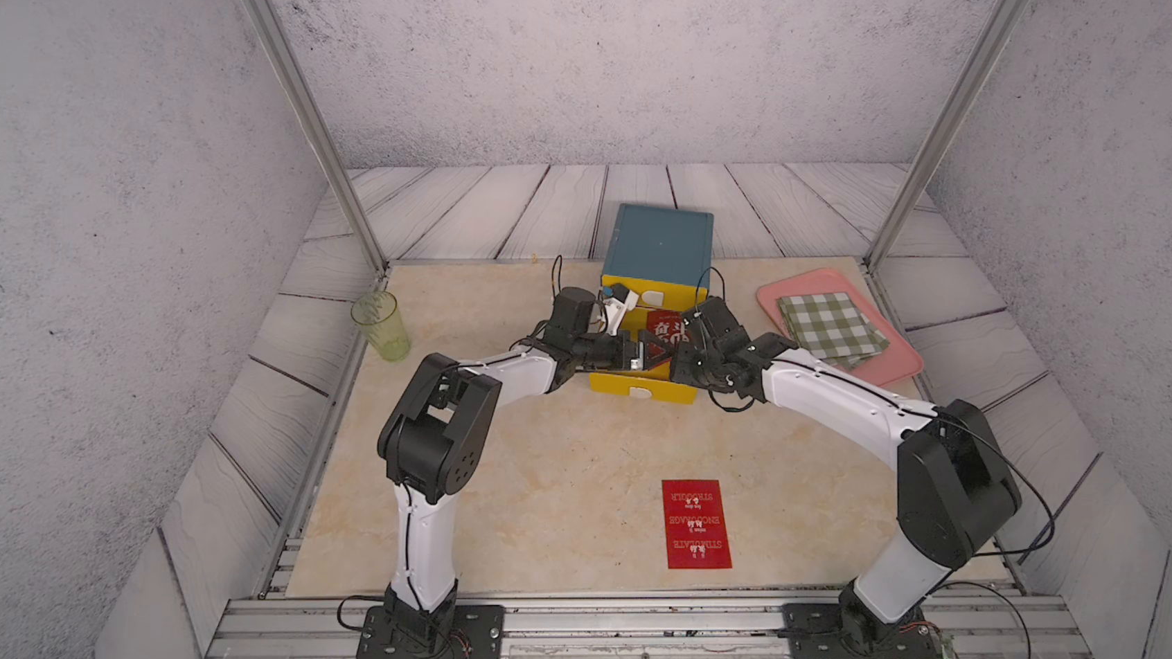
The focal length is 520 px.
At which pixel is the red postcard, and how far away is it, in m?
(695, 529), 0.842 m
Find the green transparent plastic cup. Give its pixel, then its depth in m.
(393, 345), 1.036 m
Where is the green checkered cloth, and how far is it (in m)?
(832, 325), 1.095 m
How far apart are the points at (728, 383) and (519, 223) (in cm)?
68.9
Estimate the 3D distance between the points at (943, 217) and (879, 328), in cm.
25.0
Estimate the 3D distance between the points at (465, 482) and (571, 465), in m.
0.380
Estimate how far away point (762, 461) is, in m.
0.922
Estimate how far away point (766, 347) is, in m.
0.651
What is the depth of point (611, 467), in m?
0.916
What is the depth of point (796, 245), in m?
1.246
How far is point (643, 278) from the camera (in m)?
0.896
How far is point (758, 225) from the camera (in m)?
1.202
